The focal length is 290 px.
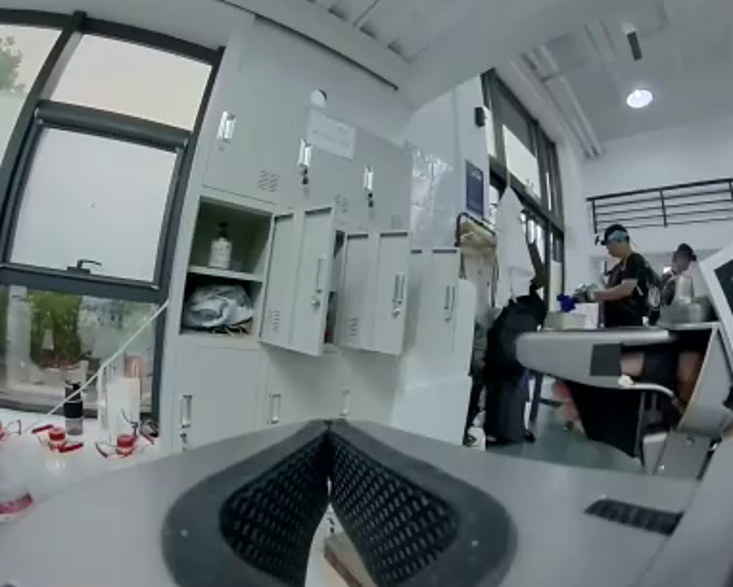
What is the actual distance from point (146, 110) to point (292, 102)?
990 mm

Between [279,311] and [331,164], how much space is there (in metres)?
0.60

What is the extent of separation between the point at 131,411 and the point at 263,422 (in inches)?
25.64

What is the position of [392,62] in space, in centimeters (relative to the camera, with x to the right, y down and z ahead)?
(23.4, -165.5, 174.8)

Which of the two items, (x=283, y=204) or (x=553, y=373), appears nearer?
(x=553, y=373)

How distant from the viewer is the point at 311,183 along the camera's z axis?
3.231ft

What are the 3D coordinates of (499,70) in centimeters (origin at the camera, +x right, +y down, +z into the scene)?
(215.6, -337.2, 363.6)

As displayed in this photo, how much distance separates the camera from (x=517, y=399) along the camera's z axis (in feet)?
5.97

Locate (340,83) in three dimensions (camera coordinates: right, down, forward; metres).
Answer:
(-0.131, -1.337, 1.581)

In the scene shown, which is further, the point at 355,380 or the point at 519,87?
the point at 519,87

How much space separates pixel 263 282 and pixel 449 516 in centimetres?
90.1

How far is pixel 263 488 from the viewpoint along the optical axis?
0.07m

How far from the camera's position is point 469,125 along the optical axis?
8.132ft

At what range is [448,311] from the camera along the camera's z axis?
114.9cm

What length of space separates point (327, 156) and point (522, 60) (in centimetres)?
485.0

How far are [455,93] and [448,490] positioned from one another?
10.294ft

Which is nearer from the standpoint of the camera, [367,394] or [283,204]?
[283,204]

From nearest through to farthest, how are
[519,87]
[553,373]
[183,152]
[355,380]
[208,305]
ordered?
[553,373] → [208,305] → [355,380] → [183,152] → [519,87]

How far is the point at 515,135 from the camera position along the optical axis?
407.9cm

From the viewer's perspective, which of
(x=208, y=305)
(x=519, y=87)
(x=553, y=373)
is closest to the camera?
(x=553, y=373)

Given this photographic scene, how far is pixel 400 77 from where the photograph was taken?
181.8 centimetres

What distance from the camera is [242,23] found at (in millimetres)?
1167

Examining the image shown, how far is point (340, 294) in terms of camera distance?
1084 mm
